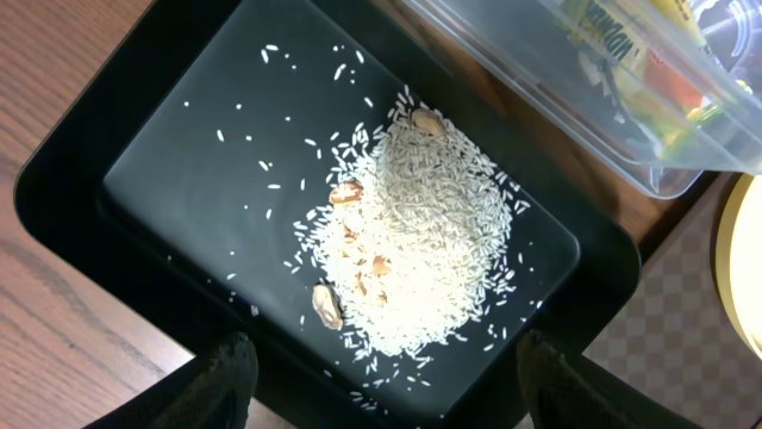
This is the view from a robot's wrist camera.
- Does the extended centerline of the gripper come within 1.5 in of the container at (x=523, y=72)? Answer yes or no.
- no
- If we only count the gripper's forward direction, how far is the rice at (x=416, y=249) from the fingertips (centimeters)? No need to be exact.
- Around 12 cm to go.
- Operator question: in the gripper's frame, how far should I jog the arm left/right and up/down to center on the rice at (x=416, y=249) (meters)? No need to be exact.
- In the tool frame, pointing the fingers straight at the rice at (x=416, y=249) calls for a shift of 0.02 m right and 0.05 m down.
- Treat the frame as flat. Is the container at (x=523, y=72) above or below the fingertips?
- In the frame, the container at (x=523, y=72) is above the fingertips.
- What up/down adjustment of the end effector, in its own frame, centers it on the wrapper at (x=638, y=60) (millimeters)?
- The up/down offset of the wrapper at (x=638, y=60) from the tool axis, in the gripper frame, is 60 mm up.
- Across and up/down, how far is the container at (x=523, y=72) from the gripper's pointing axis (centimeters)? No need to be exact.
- It's 8 cm right and 5 cm up in the gripper's frame.
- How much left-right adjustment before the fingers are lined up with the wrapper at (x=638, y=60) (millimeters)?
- About 108 mm right, I think.
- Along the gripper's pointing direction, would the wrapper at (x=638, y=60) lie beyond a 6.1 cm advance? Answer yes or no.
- yes
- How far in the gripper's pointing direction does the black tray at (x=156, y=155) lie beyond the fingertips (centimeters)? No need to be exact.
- Estimated 14 cm.
